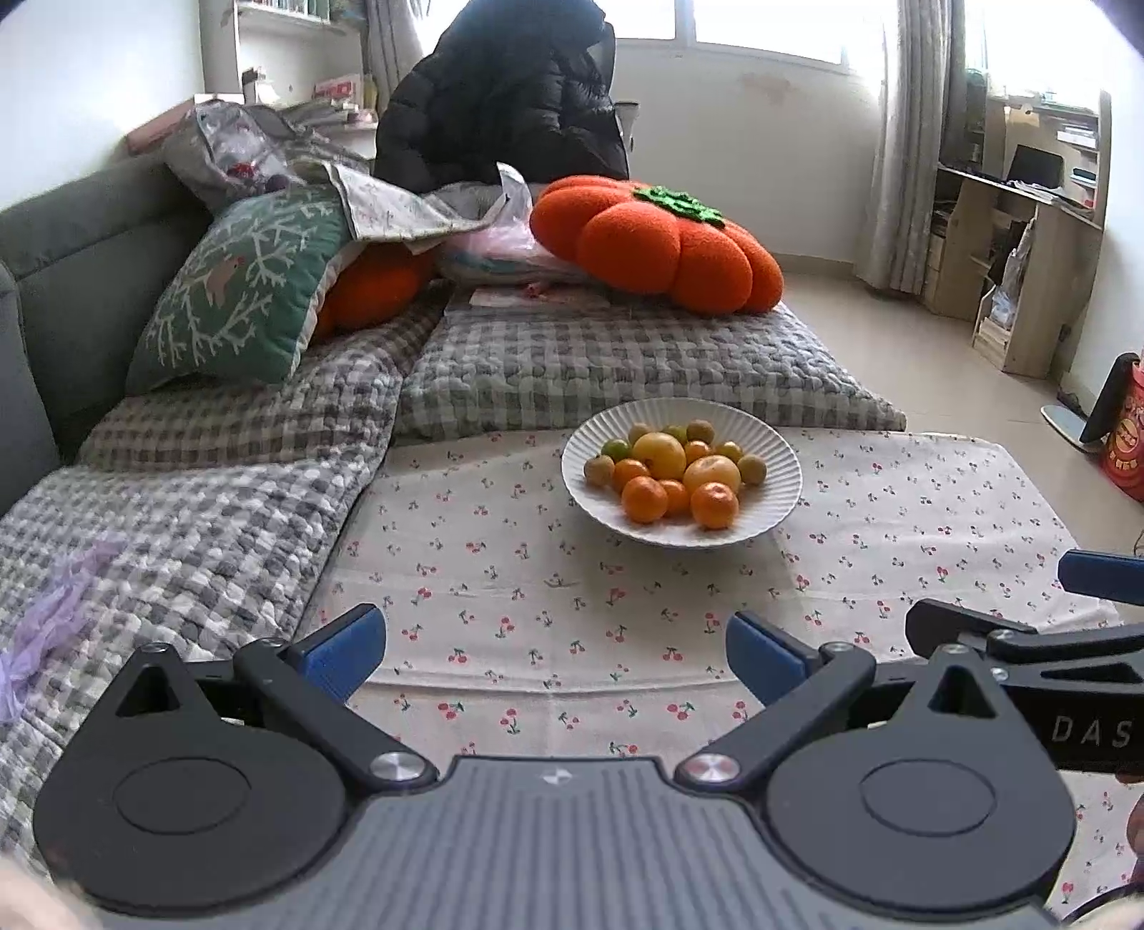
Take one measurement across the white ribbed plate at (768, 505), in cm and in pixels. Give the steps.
Physical span: about 21.3 cm
Opposite edges: (562, 469), (802, 477)
Span in the image = sqrt((802 - 562)^2 + (477 - 469)^2) = 240 px
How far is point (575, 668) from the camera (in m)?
0.35
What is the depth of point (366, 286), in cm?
65.3
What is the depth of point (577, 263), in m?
0.65
